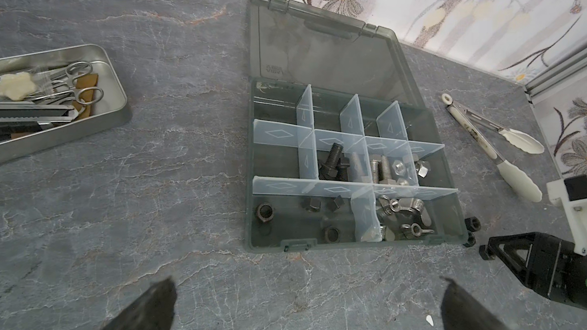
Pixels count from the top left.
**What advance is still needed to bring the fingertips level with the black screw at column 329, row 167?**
0.238 metres

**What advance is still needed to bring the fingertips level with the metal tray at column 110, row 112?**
0.203 metres

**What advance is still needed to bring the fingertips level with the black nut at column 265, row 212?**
0.188 metres

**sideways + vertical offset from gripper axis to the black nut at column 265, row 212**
left 0.046 metres; down 0.124 metres

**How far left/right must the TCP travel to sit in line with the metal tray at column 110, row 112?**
left 0.202 metres

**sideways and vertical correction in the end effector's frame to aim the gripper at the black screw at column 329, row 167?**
right 0.033 metres; down 0.097 metres

